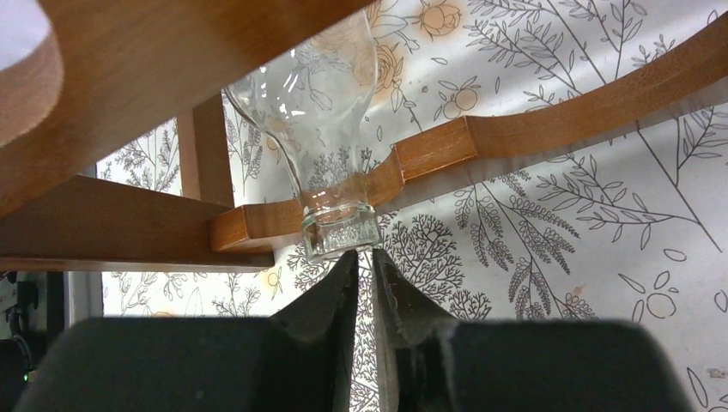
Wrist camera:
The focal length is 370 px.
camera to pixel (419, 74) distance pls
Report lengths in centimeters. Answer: About 17.7cm
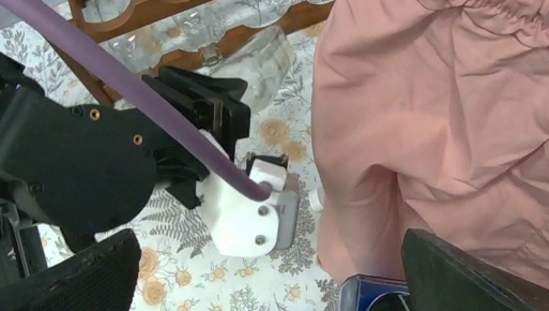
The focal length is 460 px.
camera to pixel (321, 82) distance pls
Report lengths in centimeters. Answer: About 30.2cm
